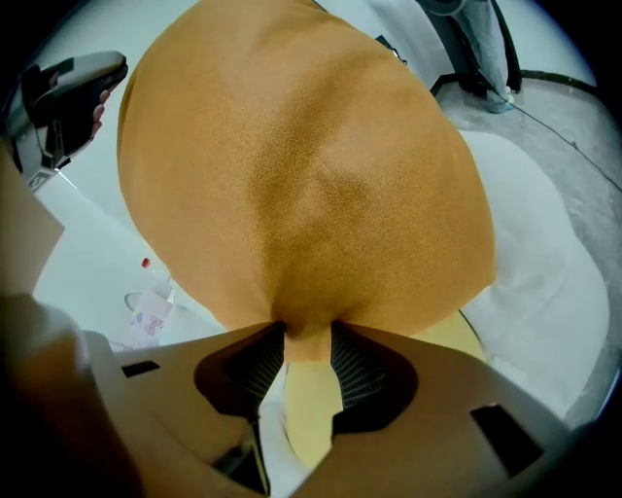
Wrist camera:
How far does the camera sit from the spot at pixel (187, 337) (cm)? Format: JSON -> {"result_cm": 23.9}
What depth would a depth sensor at the camera report for the spot at pixel (187, 328) (cm)? Format: JSON -> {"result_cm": 25.1}
What's the range from the camera to the spot at pixel (191, 333) (cm)? Format: JSON -> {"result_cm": 24.9}
What depth does the camera see the spot at pixel (179, 298) at (cm)? Format: JSON -> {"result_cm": 27.5}
How far back from the lens is the spot at pixel (201, 318) (cm)? Format: JSON -> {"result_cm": 27.5}
How far into the scene is the spot at pixel (199, 335), counting from the camera (cm)? Format: JSON -> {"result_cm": 25.2}
distance from the spot at pixel (201, 317) to the spot at pixel (179, 298) (cm)? Format: JSON -> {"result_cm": 7.6}
